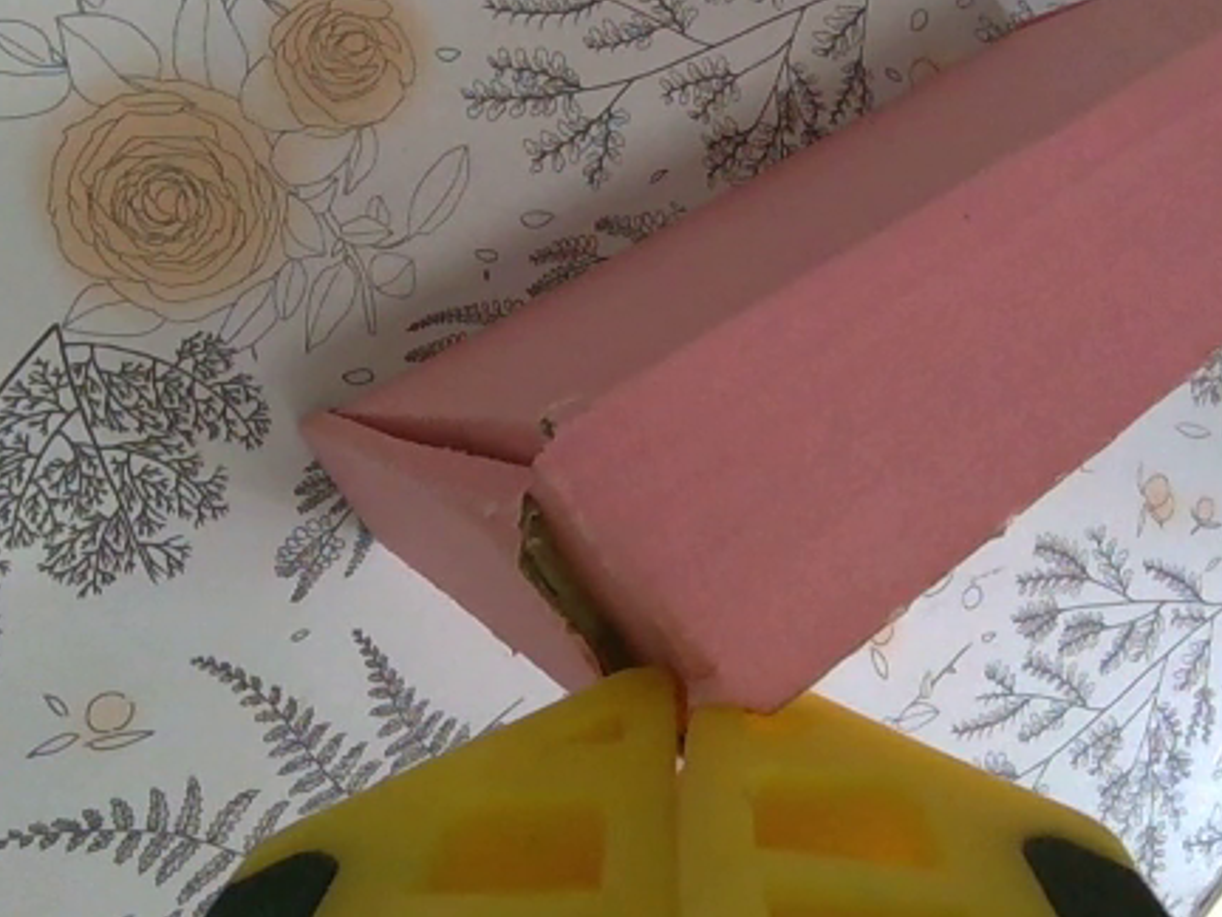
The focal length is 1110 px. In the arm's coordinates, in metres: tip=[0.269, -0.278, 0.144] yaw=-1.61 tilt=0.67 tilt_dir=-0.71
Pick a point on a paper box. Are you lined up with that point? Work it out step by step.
Paper box: at (790, 408)
Spot straight below the gripper: (397, 548)
Error right in the image ≈ 0.009 m
Error up in the image ≈ 0.027 m
Image right, in the arm's axes = (cos(yaw), sin(yaw)) = (cos(-1.61), sin(-1.61)) = (-0.039, -0.999)
Image up, in the arm's axes = (-sin(yaw), cos(yaw)) = (0.999, -0.039)
Move = error right × image right + error up × image up = 0.009 × (-0.039, -0.999) + 0.027 × (0.999, -0.039) = (0.027, -0.010) m
Goal = tip + move = (0.269, -0.278) + (0.027, -0.010) = (0.296, -0.288) m
Length of the move = √(0.027² + (-0.010)²) = 0.029 m
Lined up (within 0.02 m)? 0.029 ≥ 0.02, so no
